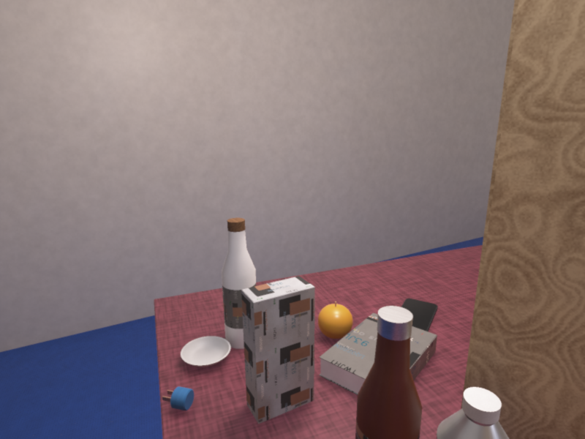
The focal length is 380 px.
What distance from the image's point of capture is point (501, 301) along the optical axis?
39.6 cm

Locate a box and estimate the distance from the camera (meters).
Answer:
(278, 346), 0.497 meters

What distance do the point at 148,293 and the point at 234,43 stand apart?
174.3 centimetres

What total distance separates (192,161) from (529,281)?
7.658ft

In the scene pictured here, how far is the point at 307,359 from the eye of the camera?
526 mm

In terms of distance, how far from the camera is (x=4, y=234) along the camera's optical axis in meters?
2.086

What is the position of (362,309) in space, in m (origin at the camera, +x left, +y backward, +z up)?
(-0.150, -0.809, -0.194)

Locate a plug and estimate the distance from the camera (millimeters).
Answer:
(180,398), 526 millimeters

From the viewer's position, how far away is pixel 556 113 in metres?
0.336

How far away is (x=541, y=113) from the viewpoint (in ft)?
1.121

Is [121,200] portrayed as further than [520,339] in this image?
Yes

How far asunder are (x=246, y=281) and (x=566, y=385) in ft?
1.471

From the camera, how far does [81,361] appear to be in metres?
2.118

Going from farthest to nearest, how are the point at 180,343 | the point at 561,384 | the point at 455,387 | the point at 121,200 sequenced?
the point at 121,200 > the point at 180,343 > the point at 455,387 > the point at 561,384

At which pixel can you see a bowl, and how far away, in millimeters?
(205, 351), 663 millimeters

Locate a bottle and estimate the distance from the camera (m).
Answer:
(390, 383), 0.334 m

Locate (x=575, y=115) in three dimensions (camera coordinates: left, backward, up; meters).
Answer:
(-0.247, -0.330, 0.091)

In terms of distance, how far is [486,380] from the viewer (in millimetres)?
423

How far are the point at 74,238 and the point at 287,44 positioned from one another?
1866mm

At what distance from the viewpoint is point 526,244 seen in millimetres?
372

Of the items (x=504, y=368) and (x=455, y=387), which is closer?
(x=504, y=368)
